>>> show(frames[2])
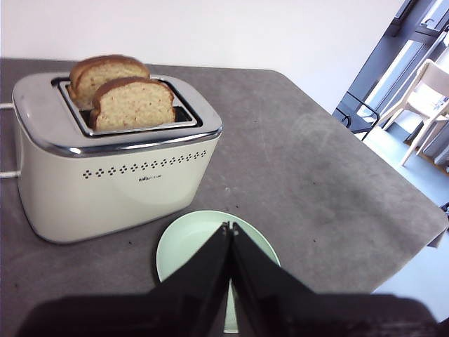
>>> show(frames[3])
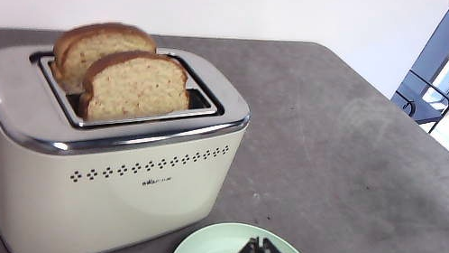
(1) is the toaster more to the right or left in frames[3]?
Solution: Left.
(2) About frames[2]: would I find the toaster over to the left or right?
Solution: Left.
